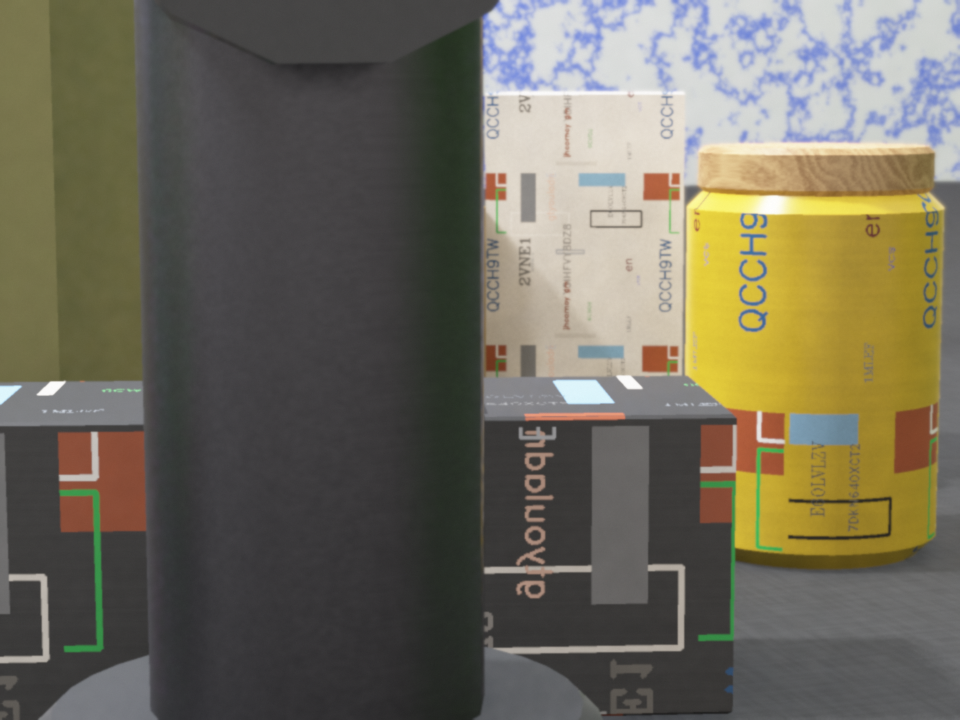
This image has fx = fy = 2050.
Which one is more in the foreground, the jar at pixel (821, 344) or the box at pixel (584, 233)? The jar.
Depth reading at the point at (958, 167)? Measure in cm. 356.0 centimetres.
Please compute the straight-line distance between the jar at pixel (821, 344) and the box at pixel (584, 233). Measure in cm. 15.8 centimetres.
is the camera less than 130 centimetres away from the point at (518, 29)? No.
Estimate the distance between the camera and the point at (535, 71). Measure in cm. 330.8 centimetres.
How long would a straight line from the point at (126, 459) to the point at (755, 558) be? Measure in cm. 24.6 centimetres.
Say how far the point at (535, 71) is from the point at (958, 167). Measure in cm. 79.5 centimetres.
